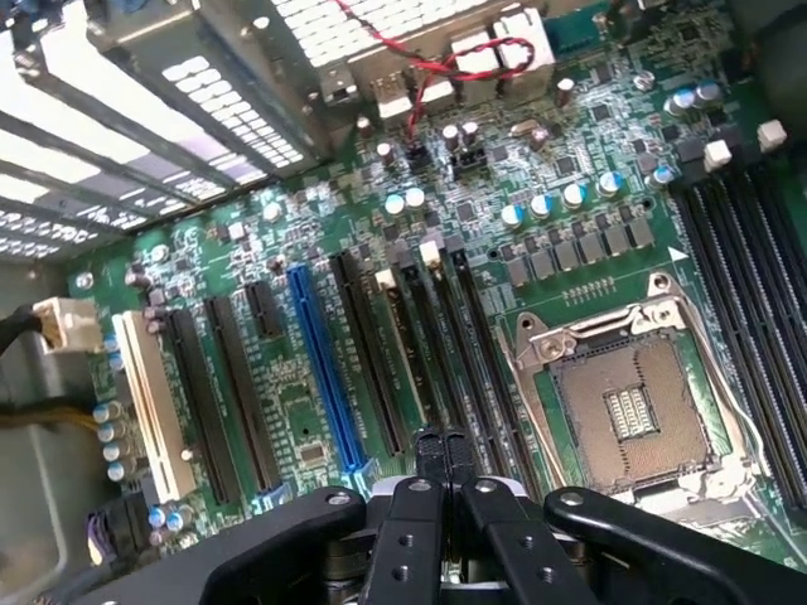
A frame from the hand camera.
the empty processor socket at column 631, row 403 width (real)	4.8 centimetres.
